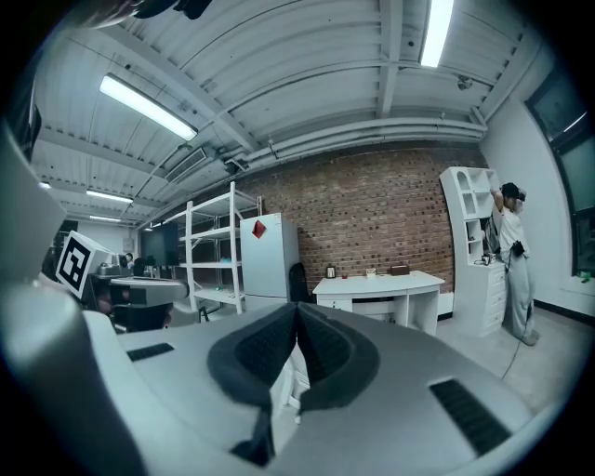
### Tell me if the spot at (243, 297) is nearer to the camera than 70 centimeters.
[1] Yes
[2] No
[2]

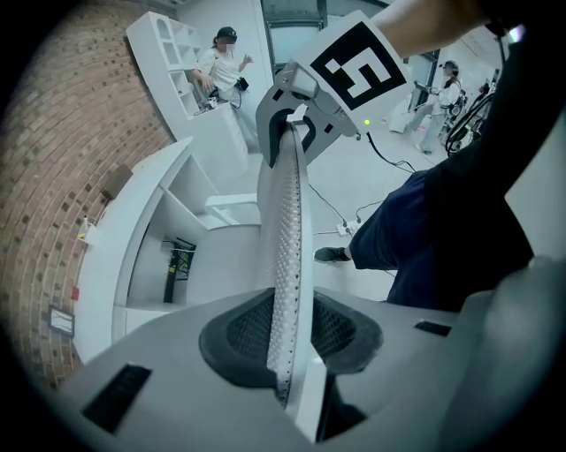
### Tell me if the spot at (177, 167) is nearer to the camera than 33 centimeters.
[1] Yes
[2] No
[2]

